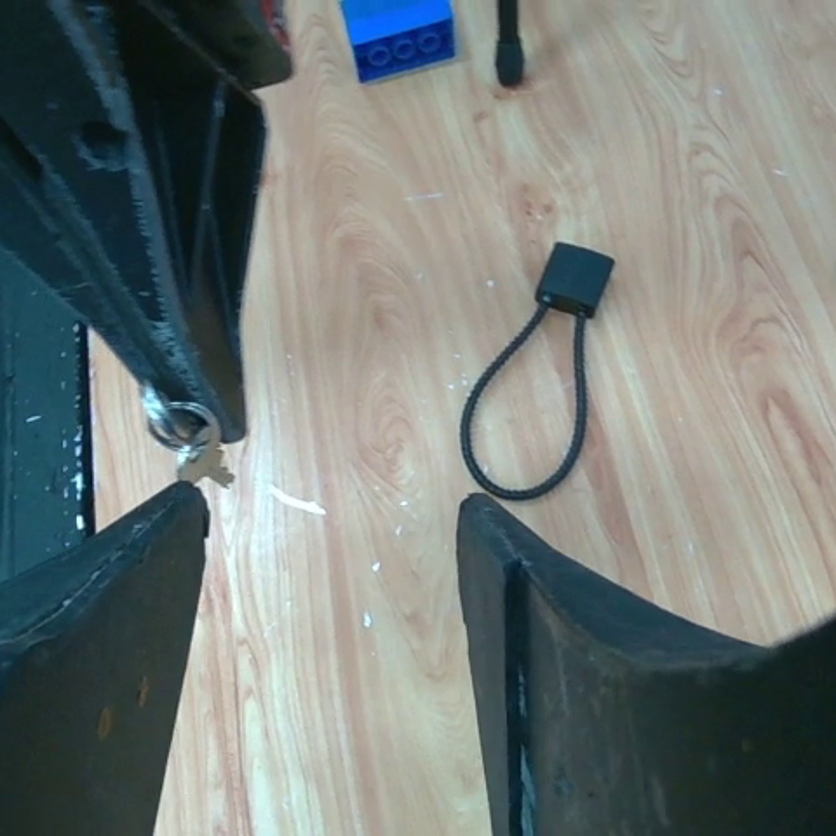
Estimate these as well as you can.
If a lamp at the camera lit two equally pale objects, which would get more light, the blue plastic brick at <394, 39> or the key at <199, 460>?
the key
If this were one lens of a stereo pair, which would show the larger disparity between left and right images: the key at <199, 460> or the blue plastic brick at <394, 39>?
the key
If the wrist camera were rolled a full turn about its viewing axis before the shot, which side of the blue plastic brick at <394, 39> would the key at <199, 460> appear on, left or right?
left
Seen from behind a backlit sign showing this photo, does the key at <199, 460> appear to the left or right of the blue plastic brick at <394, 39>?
right
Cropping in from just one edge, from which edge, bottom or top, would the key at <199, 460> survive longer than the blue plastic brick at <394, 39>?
top
